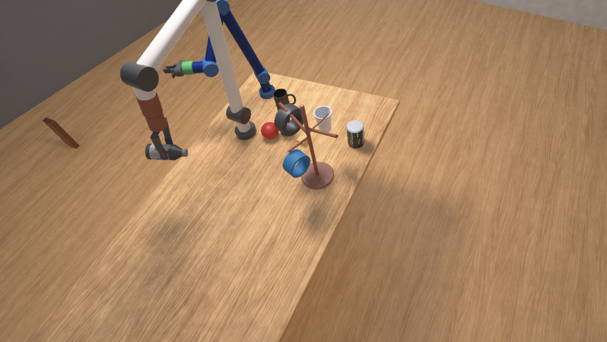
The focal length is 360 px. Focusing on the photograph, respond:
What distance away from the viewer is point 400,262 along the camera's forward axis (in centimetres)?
213.4

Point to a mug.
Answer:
(282, 97)

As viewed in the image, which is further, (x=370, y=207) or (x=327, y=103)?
(x=370, y=207)

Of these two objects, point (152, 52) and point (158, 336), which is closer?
point (152, 52)

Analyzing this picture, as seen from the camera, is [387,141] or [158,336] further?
[387,141]

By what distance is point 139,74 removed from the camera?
1.088 metres

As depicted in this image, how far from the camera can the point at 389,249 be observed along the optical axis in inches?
86.42

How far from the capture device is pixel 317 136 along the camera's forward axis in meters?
1.668

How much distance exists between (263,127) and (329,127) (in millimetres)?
383

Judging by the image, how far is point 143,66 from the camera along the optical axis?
109.9 centimetres

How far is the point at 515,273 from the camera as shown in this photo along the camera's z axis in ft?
6.541

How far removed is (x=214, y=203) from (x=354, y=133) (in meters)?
0.663

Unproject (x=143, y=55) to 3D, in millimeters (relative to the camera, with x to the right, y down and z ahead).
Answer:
(-504, -363, 1132)

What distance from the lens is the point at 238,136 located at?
171.9cm

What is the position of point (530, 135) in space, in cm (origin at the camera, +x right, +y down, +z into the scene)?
(158.9, -24.9, 252.5)

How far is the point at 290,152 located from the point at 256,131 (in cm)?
49.3

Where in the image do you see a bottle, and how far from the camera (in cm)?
(169, 150), 134.1 cm

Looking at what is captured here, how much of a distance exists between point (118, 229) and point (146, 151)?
1.564m

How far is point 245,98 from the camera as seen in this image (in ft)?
6.297
